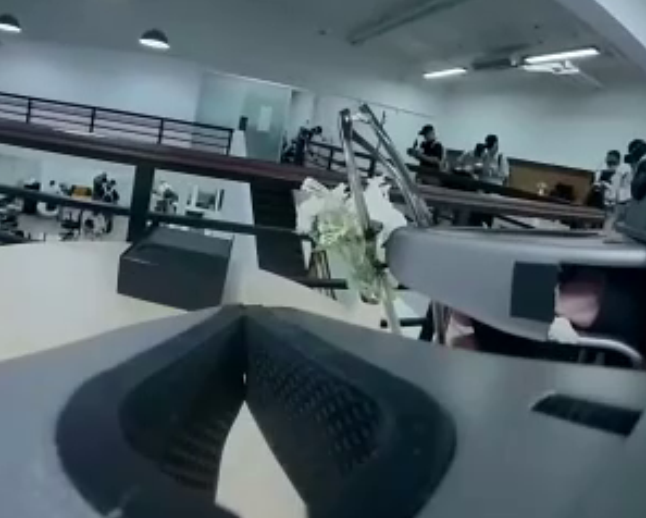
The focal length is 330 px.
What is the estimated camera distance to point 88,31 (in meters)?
3.73

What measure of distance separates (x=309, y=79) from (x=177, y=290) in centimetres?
657.7

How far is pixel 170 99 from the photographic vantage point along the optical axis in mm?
5165

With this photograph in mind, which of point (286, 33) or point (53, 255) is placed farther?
point (286, 33)

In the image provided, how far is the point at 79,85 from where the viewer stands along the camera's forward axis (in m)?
4.25

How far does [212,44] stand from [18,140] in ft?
18.25

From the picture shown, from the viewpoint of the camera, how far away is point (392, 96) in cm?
703.5

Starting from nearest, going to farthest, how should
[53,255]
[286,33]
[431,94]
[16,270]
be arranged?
[16,270] < [53,255] < [286,33] < [431,94]

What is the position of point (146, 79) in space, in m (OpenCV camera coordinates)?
(-3.183, -3.175, 4.763)

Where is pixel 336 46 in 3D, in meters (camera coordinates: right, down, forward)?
(0.461, -4.301, 5.923)

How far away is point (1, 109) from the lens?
3723mm

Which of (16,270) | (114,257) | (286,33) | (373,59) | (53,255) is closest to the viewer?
(16,270)

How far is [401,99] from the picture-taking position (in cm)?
715.8

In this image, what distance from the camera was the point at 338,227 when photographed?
18.91 inches

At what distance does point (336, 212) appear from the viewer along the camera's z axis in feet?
1.57

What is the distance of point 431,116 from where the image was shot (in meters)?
7.73

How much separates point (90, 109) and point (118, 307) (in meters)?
6.11

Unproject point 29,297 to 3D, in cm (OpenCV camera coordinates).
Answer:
(-47.3, 10.2, 43.1)

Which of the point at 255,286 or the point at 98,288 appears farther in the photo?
the point at 255,286

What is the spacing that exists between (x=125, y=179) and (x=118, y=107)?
6.475 feet

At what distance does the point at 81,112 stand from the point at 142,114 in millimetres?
1219

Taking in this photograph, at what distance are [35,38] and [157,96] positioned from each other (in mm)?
2600
